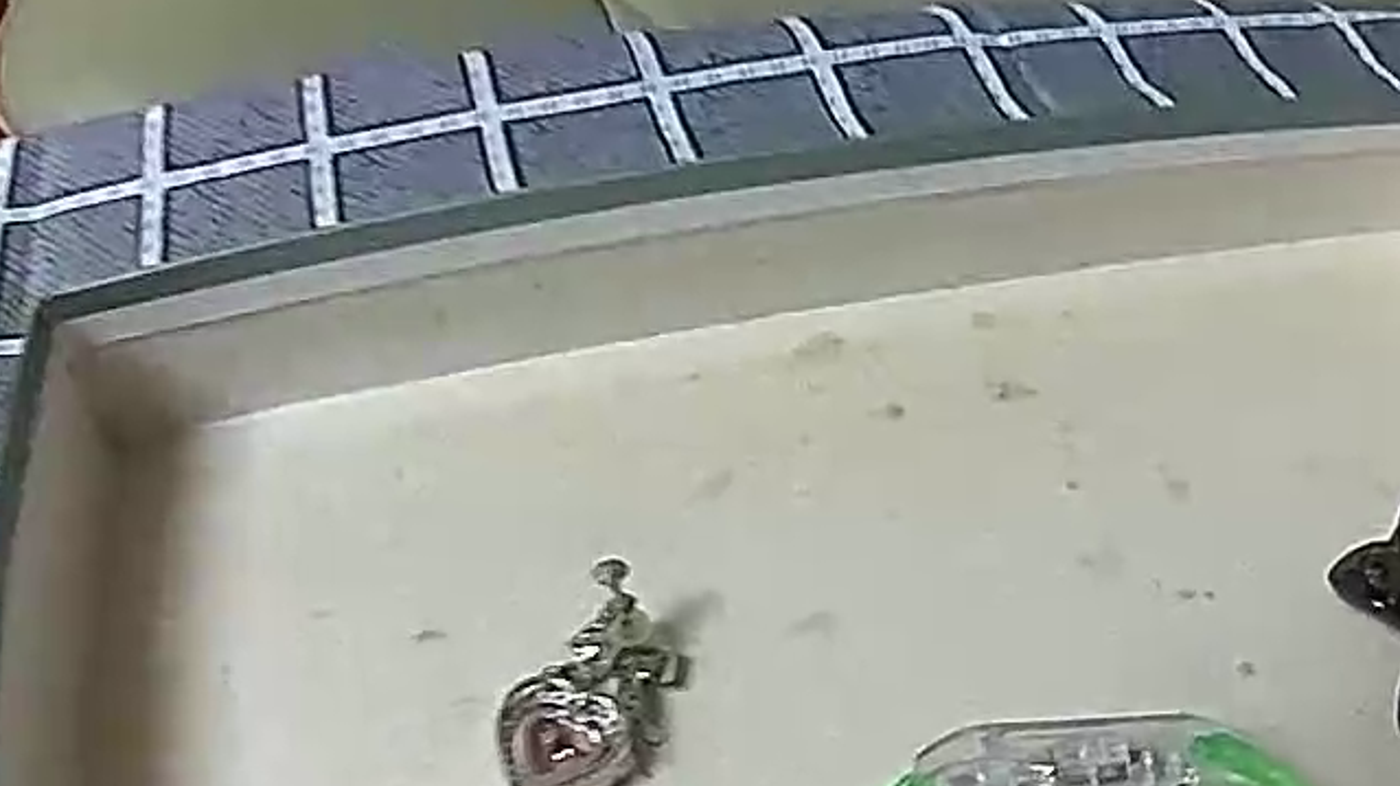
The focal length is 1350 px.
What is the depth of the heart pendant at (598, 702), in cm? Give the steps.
Physical size: about 1.9 cm
Endpoints: (546, 666), (659, 745)
Size in pixels = sqrt((659 - 546)^2 + (745 - 666)^2) = 138 px
Distance = focal length * physical size / size in pixels = 1350 * 1.9 / 138 = 18.6 cm
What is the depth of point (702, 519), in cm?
21.2
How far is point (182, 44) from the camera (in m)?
0.456
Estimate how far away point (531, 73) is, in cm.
30.5
